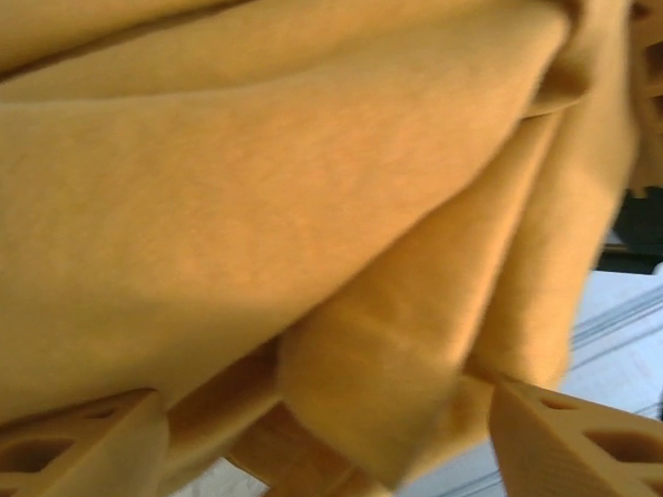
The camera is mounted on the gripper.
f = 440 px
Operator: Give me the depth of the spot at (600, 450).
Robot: 6.5 cm
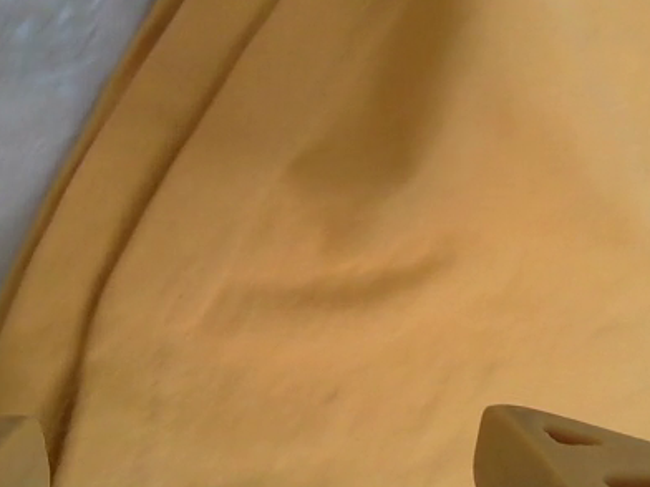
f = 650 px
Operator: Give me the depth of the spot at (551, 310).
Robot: 18.9 cm
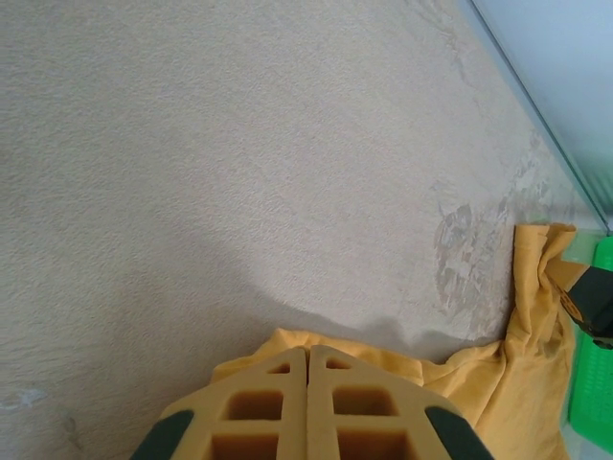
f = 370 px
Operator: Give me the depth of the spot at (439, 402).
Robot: 6.5 cm
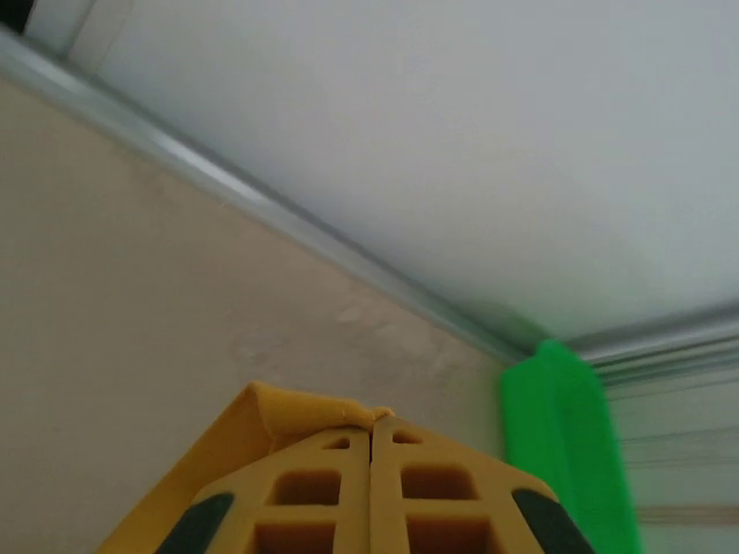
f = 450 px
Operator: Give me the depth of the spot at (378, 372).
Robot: 55.8 cm
